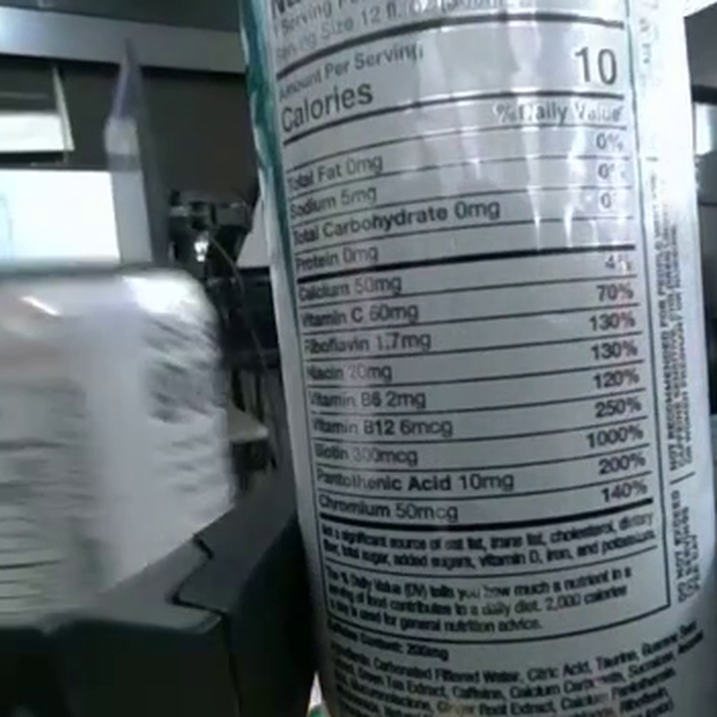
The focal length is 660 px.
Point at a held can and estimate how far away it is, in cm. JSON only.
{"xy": [483, 368], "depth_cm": 6.1}
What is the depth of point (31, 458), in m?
0.117
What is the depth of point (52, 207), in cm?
269.7
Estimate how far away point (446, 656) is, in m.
0.063
